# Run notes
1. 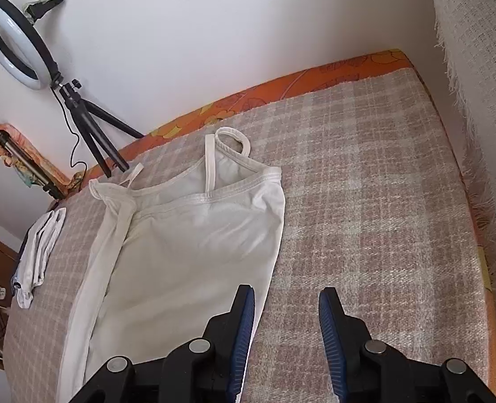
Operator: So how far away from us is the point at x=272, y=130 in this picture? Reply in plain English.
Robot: Roughly 0.302 m from the viewpoint.
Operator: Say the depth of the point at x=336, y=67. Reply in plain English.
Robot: Its depth is about 0.340 m.
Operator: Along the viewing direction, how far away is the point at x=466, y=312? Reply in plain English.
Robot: About 0.108 m from the camera.
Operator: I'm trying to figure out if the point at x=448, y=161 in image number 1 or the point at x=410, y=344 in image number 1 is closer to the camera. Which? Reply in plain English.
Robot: It looks like the point at x=410, y=344 in image number 1 is nearer.
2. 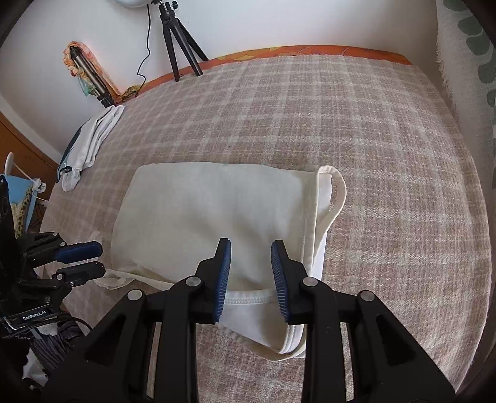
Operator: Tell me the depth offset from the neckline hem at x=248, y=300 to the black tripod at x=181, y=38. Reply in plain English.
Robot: The black tripod at x=181, y=38 is 0.146 m farther back.
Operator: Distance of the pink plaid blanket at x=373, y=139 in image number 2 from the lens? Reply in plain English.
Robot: Around 0.172 m.
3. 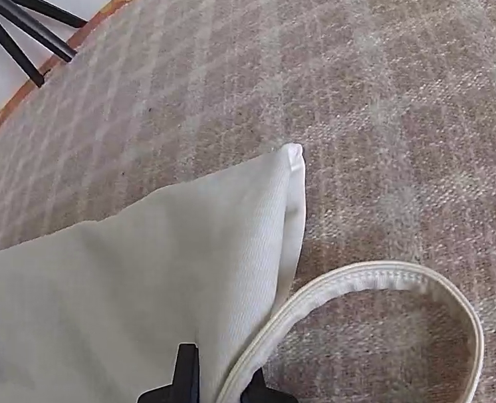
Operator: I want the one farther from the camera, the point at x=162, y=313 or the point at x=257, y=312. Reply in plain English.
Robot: That would be the point at x=162, y=313.
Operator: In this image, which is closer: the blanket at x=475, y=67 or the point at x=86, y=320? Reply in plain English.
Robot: The blanket at x=475, y=67 is nearer the lens.
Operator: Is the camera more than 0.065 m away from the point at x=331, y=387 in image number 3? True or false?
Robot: true
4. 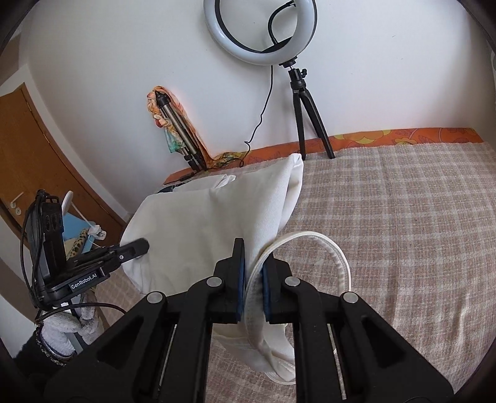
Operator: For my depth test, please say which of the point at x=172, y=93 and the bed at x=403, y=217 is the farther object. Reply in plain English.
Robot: The point at x=172, y=93 is the more distant one.
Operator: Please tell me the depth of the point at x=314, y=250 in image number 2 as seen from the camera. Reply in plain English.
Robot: Its depth is about 0.134 m.
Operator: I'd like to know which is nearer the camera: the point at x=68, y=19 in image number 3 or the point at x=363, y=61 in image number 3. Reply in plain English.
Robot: It looks like the point at x=363, y=61 in image number 3 is nearer.
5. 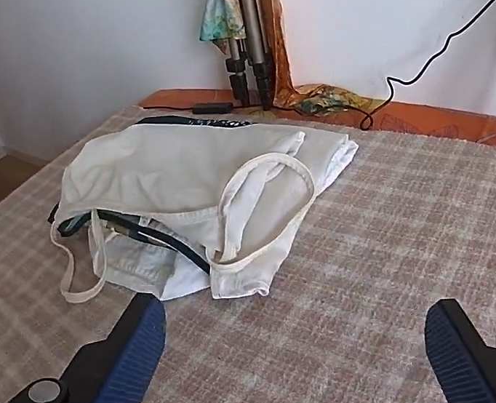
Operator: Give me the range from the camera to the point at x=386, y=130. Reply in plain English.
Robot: Close to 0.531 m.
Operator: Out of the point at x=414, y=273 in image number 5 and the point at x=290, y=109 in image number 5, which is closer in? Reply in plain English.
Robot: The point at x=414, y=273 in image number 5 is closer.
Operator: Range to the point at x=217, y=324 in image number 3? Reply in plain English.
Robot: The point at x=217, y=324 in image number 3 sits about 0.110 m away.
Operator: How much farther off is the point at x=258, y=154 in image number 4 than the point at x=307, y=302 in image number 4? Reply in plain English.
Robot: Depth difference is 0.489 m.
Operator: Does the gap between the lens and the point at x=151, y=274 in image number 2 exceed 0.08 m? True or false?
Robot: true
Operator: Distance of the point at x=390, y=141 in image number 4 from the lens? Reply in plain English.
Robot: 0.345 m.
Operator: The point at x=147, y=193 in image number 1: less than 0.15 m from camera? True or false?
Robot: false
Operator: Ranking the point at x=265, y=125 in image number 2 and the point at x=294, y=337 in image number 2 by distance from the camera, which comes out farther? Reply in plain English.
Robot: The point at x=265, y=125 in image number 2, I'd say.
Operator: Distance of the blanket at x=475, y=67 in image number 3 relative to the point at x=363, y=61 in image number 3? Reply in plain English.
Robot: Around 0.048 m.
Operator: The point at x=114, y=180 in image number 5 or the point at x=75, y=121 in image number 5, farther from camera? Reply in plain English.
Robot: That's the point at x=75, y=121 in image number 5.
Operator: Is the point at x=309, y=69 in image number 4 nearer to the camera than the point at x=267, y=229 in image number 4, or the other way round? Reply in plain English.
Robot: The point at x=267, y=229 in image number 4 is in front.
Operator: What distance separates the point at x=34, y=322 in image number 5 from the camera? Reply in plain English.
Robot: Looks like 0.407 m.
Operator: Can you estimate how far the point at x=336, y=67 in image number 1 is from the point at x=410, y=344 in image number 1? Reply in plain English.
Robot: Straight line: 0.352 m.
